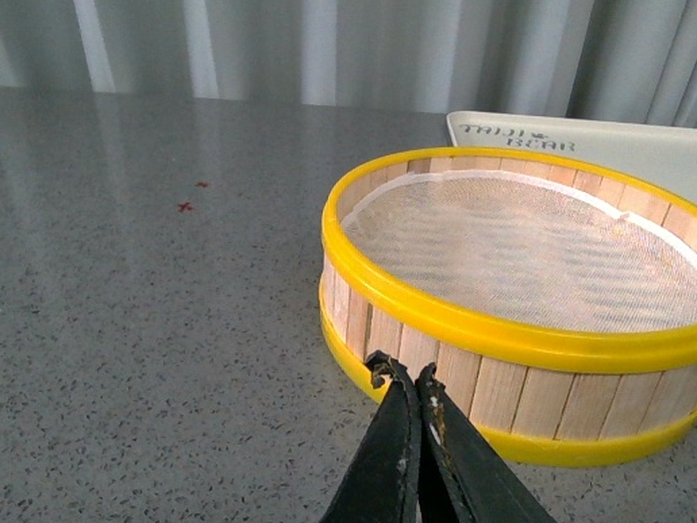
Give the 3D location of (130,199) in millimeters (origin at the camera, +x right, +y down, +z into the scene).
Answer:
(-177, -50, 441)

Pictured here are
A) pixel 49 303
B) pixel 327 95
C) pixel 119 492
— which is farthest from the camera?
pixel 327 95

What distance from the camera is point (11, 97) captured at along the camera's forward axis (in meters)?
0.706

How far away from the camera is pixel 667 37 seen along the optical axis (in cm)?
64.1

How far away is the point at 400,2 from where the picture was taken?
0.666 metres

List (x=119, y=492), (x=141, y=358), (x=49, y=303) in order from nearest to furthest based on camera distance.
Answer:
1. (x=119, y=492)
2. (x=141, y=358)
3. (x=49, y=303)

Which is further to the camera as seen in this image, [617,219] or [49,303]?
[617,219]

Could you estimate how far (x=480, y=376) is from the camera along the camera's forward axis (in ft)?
0.683

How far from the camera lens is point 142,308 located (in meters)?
0.308

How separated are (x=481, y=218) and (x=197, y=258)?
19.2cm

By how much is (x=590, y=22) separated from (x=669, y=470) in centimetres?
60.3

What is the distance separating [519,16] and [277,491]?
0.652 meters

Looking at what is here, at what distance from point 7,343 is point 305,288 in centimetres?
16.2

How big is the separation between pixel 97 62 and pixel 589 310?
0.686 m

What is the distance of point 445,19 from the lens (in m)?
0.658

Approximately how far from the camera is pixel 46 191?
1.475ft

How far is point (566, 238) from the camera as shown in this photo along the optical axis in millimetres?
344

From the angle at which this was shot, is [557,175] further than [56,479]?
Yes

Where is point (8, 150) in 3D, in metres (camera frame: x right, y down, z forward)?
(-0.332, -0.108, 0.531)

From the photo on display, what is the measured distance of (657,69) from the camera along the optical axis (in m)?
0.664

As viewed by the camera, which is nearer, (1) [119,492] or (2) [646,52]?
(1) [119,492]

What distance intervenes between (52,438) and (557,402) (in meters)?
0.207

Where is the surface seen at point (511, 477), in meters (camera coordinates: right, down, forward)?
(0.022, 0.029, 0.071)
